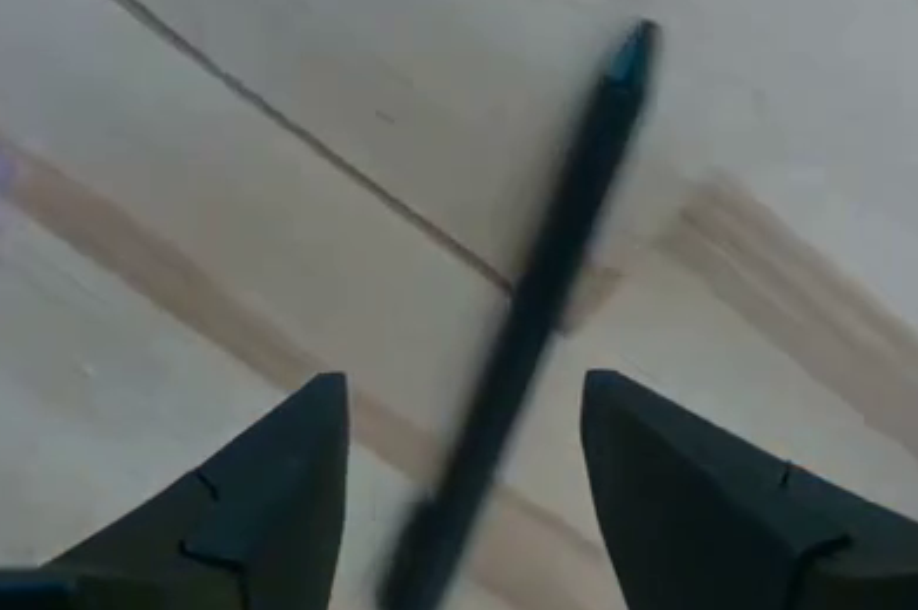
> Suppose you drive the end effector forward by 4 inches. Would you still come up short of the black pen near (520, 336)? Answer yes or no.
no
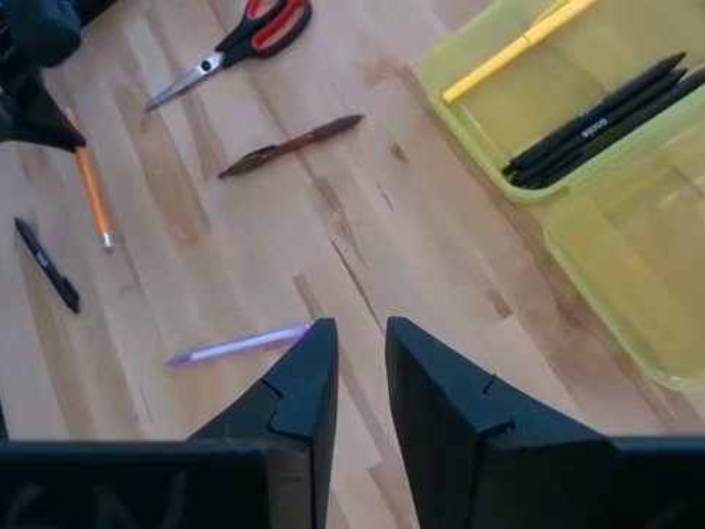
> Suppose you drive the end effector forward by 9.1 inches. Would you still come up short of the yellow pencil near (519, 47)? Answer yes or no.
yes
